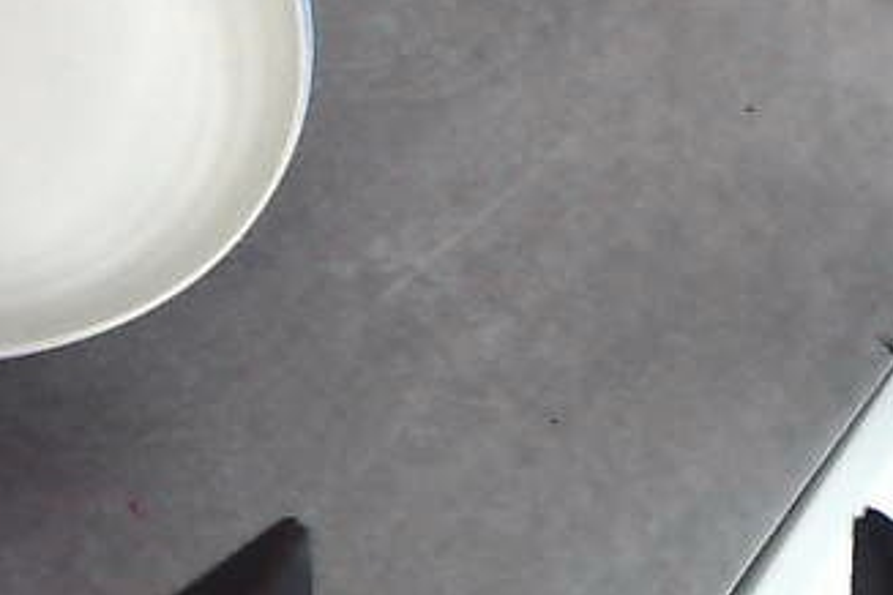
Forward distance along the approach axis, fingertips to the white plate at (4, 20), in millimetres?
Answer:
214 mm more.
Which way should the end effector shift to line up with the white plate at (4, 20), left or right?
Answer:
Pretty sure it's left.
